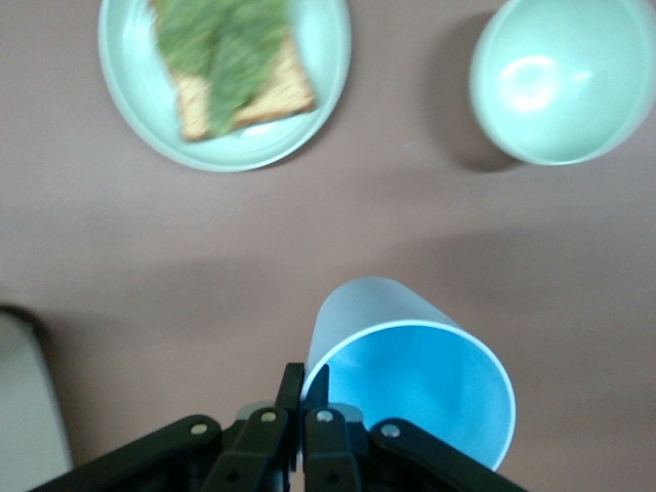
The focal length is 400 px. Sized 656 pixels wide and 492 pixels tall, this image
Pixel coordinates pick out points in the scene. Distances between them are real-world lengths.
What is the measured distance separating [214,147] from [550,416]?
43.2 centimetres

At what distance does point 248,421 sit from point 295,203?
0.884 feet

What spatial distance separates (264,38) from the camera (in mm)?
312

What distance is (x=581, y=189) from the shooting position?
1.205 feet

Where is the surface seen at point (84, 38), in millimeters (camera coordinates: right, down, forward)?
(-212, -182, 338)

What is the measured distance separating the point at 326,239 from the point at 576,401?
1.025ft

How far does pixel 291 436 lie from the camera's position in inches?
4.85

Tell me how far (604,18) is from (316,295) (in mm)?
327

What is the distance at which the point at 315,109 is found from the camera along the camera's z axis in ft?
1.114

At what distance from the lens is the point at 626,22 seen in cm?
29.7

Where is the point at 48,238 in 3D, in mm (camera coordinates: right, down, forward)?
(-268, -12, 373)

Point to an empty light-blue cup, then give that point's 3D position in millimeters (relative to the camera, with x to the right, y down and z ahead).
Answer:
[409, 384], at (39, 67, 198)

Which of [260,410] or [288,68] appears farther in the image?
[288,68]

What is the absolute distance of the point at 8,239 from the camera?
0.373 metres

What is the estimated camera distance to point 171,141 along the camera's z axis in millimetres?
341

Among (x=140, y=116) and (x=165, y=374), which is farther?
(x=165, y=374)

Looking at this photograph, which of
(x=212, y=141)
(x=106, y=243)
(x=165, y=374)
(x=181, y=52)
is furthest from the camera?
(x=165, y=374)

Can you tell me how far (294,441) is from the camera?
12.7 centimetres
